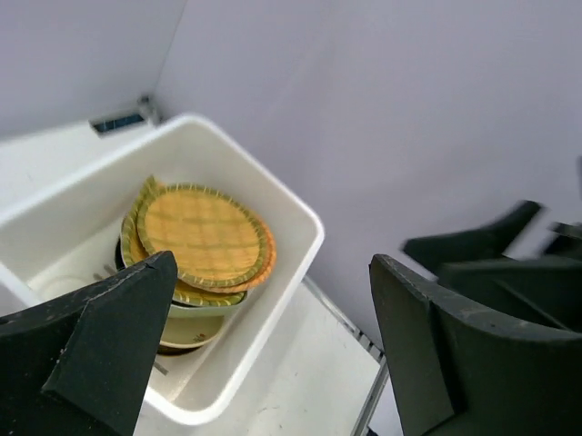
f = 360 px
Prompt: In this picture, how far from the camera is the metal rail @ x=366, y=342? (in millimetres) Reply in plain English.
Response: Roughly 720 millimetres.

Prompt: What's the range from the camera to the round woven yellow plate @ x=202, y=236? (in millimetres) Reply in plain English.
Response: Somewhere near 493 millimetres.

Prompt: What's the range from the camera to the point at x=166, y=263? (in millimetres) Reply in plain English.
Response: Somewhere near 143 millimetres.

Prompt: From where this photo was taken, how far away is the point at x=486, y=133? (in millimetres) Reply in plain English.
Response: Estimated at 480 millimetres.

